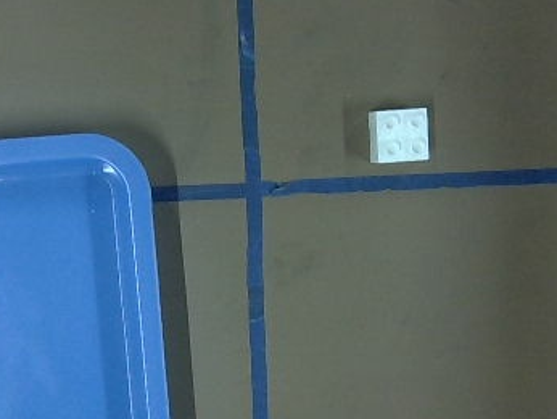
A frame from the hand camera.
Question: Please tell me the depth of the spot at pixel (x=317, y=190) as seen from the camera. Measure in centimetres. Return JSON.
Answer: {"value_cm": 48.2}

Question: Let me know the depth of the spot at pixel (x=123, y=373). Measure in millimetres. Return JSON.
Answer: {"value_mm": 477}

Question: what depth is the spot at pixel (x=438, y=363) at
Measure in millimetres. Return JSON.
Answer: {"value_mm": 505}

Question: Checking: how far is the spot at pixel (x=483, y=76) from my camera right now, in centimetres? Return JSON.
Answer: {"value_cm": 48.7}

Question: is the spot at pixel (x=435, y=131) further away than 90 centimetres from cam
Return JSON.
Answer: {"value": false}

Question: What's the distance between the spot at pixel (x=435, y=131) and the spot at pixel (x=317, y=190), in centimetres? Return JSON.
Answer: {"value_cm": 8.4}

